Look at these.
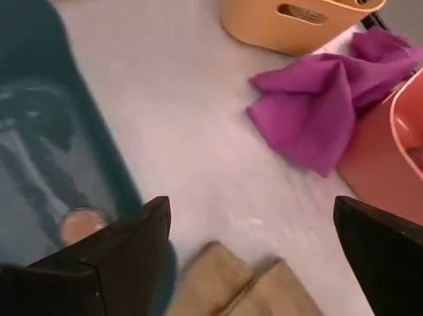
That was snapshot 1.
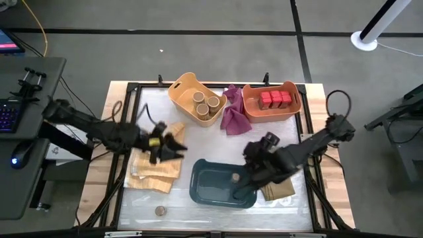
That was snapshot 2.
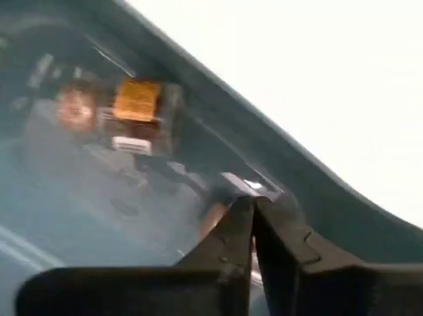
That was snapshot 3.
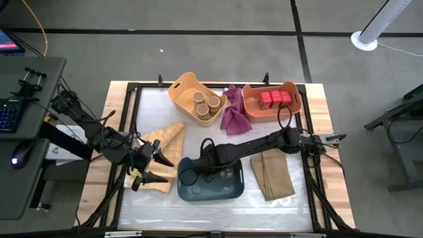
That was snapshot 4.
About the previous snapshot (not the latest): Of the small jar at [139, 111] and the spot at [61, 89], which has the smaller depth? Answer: the small jar at [139, 111]
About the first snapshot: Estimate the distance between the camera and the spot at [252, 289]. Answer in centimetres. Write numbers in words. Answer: twenty-nine centimetres
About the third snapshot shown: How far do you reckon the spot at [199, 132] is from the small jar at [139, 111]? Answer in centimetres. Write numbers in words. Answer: five centimetres
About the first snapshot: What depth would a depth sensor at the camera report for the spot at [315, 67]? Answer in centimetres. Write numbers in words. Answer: thirty-five centimetres
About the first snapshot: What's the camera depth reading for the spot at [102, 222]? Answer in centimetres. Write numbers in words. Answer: twenty-eight centimetres
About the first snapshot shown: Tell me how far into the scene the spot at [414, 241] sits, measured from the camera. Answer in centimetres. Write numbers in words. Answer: six centimetres
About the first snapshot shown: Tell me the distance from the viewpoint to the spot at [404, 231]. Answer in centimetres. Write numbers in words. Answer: seven centimetres
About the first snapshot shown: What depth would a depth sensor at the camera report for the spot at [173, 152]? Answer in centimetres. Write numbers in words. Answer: thirty-three centimetres
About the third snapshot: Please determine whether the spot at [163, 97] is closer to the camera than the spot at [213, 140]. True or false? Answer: true
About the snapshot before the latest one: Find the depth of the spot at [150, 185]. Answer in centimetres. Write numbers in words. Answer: nineteen centimetres
